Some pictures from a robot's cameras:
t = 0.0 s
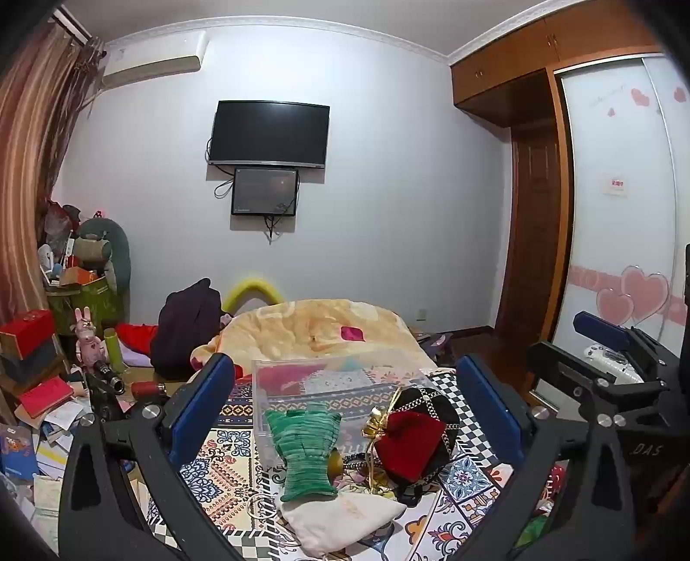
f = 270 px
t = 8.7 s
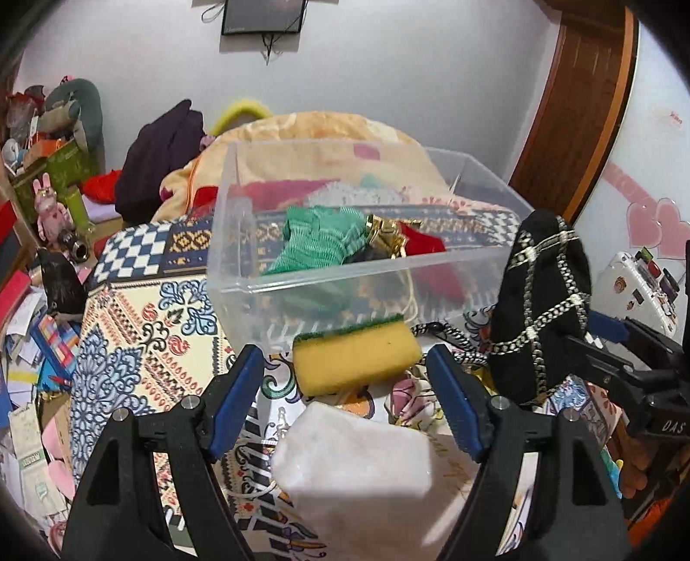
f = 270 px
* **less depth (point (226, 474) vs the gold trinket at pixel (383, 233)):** Point (226, 474).
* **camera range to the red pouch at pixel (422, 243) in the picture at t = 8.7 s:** 0.23 m.
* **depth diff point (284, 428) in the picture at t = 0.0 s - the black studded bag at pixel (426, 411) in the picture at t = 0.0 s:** -0.04 m.
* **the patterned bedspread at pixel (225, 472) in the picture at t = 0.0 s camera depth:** 0.25 m.
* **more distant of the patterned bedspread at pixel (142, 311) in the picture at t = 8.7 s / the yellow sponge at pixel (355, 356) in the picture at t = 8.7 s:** The patterned bedspread.
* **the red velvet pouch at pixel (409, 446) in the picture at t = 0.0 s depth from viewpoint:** 0.25 m.
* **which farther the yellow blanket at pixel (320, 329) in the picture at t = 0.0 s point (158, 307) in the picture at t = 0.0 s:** Point (158, 307) in the picture at t = 0.0 s.
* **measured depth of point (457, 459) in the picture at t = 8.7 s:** 0.09 m.
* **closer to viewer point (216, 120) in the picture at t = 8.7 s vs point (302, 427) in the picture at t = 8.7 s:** Point (302, 427) in the picture at t = 8.7 s.
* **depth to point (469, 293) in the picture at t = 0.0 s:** 2.22 m.
